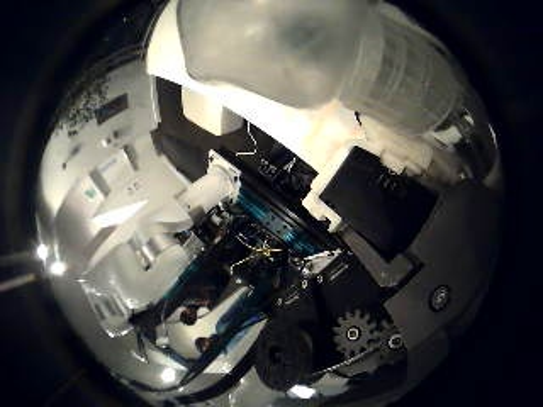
Prompt: Tell me how far into the scene pixel (158, 175) sits, measured from the camera. Measure in m. Number only.
Response: 2.51

Prompt: Depth ordering question: pixel (185, 141) in front of pixel (173, 275) relative to the camera?
Response: no

Prompt: Along the viewing direction, how far away is pixel (165, 197)? Measure in m. Number only.
Response: 2.24

Prompt: how much farther is pixel (189, 151) compared to pixel (233, 199)
Measure in m. Number only.
Response: 1.51

Prompt: how far is it pixel (165, 197) to pixel (233, 199)
Measure in m. Number only.
Response: 2.75

